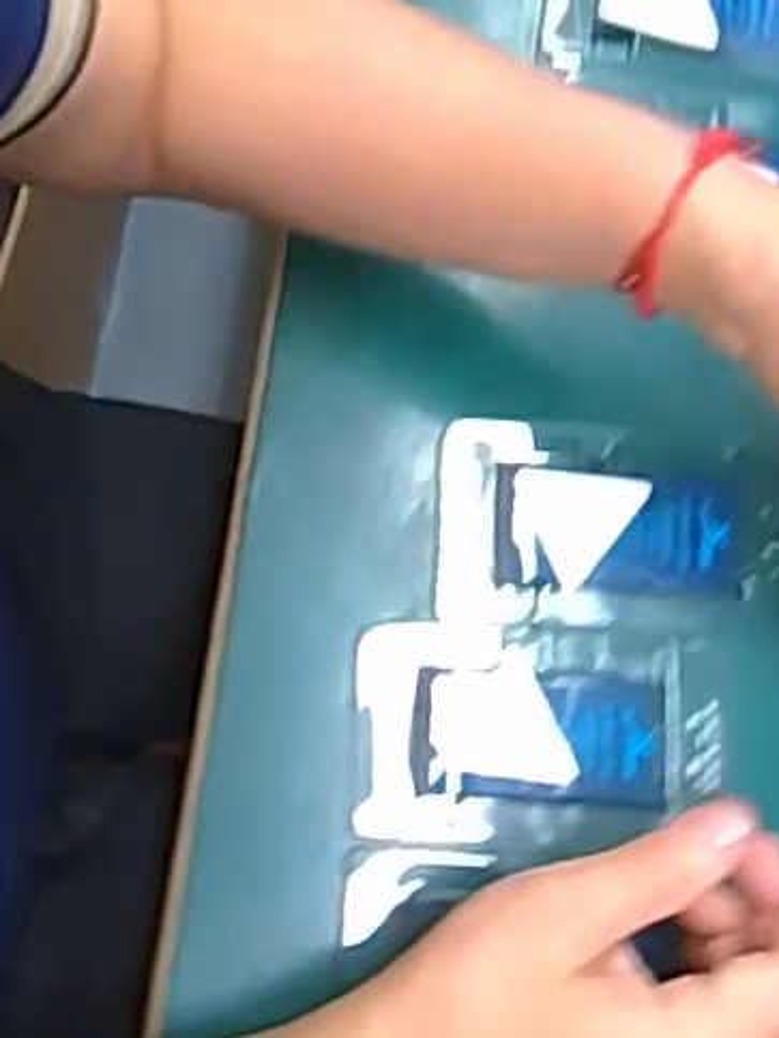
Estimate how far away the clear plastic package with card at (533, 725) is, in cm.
43.9
